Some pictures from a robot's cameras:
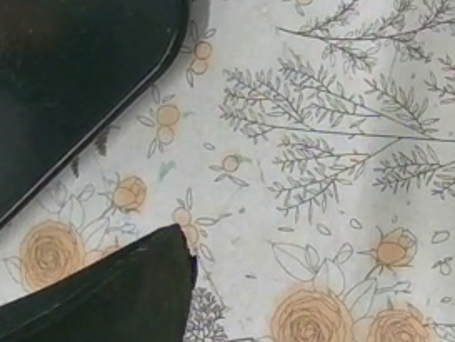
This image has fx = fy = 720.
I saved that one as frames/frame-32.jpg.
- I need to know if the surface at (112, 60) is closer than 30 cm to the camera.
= No.
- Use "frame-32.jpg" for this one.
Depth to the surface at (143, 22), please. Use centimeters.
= 38.3
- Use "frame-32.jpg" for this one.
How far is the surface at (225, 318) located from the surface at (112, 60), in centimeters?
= 14.3
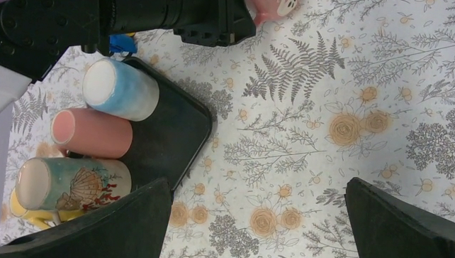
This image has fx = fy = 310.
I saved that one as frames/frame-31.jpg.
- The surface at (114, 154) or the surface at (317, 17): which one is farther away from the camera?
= surface at (114, 154)
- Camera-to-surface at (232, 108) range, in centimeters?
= 48.4
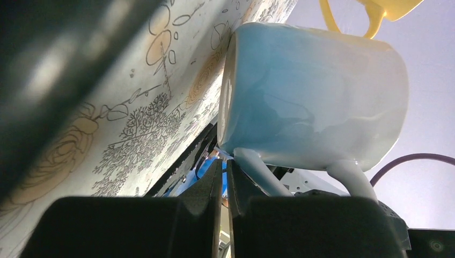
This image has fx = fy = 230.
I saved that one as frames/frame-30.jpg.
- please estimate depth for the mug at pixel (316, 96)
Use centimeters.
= 11.0
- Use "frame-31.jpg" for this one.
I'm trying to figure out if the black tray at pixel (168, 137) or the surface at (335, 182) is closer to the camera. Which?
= surface at (335, 182)
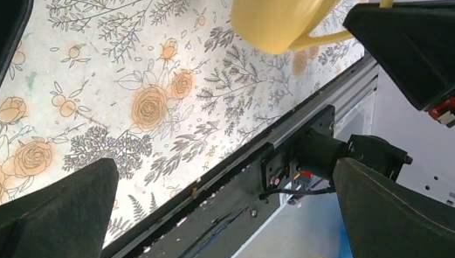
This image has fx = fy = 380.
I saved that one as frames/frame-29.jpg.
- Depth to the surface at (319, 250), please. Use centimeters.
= 79.8
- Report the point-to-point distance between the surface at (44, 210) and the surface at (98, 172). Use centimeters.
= 3.6
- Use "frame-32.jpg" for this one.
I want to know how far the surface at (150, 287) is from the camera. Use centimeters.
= 13.2
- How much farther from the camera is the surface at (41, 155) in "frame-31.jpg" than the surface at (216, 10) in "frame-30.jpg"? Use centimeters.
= 58.0
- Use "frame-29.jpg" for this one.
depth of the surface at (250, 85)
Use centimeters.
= 44.9
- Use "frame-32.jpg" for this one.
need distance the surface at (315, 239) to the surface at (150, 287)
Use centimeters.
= 21.0
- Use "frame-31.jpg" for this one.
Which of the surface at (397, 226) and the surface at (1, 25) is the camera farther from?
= surface at (1, 25)
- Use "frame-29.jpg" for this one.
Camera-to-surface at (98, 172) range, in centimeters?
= 12.8
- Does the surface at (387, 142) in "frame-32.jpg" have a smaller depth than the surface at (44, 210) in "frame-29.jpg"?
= No.
